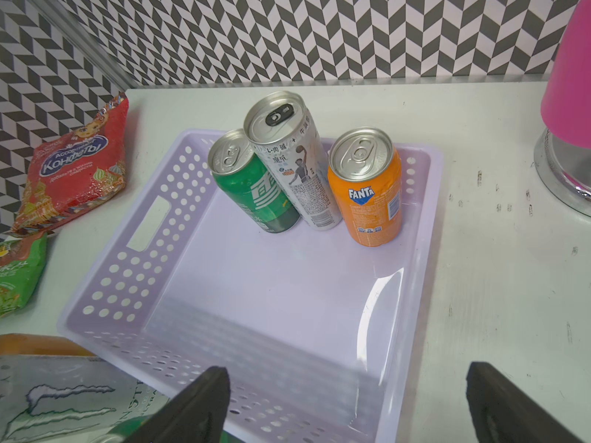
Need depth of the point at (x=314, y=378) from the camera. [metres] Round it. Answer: The camera is 0.24 metres from the point at (x=314, y=378).
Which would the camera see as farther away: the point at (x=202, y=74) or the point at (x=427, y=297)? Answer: The point at (x=202, y=74), it's more distant.
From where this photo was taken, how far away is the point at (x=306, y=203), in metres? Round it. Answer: The camera is 0.26 metres from the point at (x=306, y=203).
